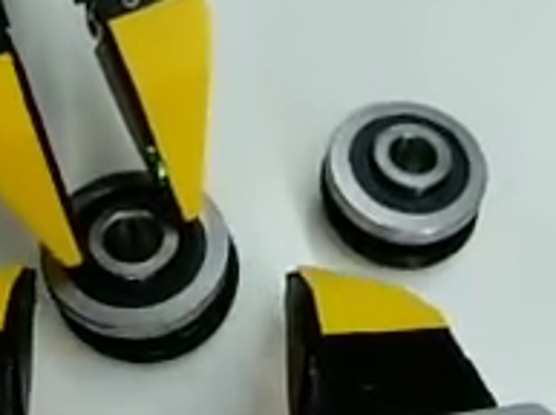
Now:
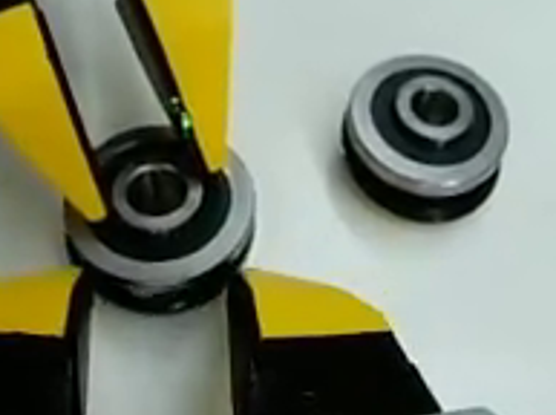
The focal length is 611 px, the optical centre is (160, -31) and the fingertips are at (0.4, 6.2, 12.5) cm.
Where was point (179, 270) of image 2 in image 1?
[155, 317]
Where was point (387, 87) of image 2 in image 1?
[366, 134]
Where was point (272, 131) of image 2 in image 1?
[250, 176]
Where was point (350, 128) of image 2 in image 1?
[327, 175]
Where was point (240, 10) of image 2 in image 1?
[218, 57]
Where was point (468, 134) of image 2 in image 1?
[446, 181]
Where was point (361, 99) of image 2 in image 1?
[340, 146]
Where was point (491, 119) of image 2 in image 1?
[469, 166]
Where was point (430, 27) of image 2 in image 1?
[411, 69]
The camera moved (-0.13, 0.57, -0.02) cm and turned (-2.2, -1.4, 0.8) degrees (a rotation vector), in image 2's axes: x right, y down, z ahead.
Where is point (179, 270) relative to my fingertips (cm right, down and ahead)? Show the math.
In image 1: (155, 317)
Lens distortion: too large to triangulate
Depth by eye ≈ 11.4 cm
Right of the camera ≈ 0.4 cm
Down from the camera ≈ 6.1 cm
Offset = (right, down, depth) - fingertips = (0.4, 6.1, 11.4) - (0.4, 6.2, 12.5) = (0.0, -0.1, -1.1) cm
Would closing now pinch that exact spot? yes
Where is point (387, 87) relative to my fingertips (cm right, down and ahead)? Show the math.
In image 1: (366, 134)
Lens distortion: too large to triangulate
Depth by eye ≈ 14.6 cm
Right of the camera ≈ 5.8 cm
Down from the camera ≈ 3.0 cm
Offset = (right, down, depth) - fingertips = (5.8, 3.0, 14.6) - (0.4, 6.2, 12.5) = (5.4, -3.2, 2.1) cm
Would closing now pinch that exact spot? no
